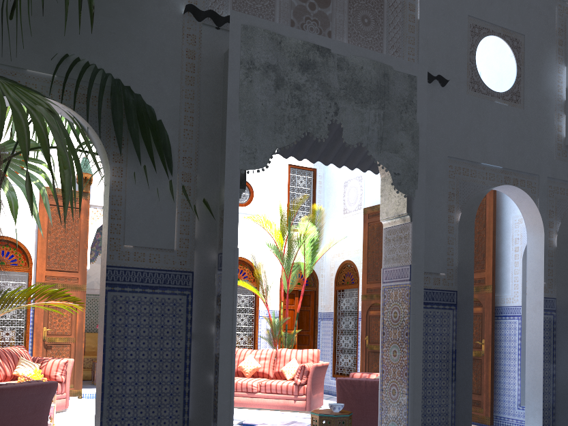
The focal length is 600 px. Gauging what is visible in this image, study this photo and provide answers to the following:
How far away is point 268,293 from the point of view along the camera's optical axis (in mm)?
8382

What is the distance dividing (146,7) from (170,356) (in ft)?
5.86

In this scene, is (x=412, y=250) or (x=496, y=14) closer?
(x=412, y=250)

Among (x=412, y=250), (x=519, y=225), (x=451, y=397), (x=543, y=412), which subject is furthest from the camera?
(x=519, y=225)

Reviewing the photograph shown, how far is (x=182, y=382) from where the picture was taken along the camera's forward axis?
3.00 metres

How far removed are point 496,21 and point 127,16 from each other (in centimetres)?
261

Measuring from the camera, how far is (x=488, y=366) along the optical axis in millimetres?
5577

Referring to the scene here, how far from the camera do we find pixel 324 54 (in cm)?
337

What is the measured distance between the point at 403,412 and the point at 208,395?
113cm

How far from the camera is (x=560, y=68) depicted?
15.4 feet

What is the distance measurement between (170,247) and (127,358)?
608mm

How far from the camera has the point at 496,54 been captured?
631 centimetres

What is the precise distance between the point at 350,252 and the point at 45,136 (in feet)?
20.1

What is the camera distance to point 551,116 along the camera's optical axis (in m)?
4.57

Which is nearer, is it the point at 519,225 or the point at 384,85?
the point at 384,85

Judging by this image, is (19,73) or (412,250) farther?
(412,250)

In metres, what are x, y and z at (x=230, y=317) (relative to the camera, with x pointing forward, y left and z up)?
(2.88, 0.26, -0.51)

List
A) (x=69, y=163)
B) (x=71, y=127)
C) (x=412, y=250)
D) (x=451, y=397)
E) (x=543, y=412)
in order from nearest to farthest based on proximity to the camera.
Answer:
(x=69, y=163) → (x=71, y=127) → (x=412, y=250) → (x=451, y=397) → (x=543, y=412)

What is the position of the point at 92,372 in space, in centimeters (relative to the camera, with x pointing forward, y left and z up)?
(818, 270, -223)

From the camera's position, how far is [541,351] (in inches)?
158

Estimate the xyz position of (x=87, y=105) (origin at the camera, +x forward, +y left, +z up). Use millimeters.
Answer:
(2920, 919, 491)

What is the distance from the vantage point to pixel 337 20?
381 centimetres

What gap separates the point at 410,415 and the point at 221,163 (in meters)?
1.76
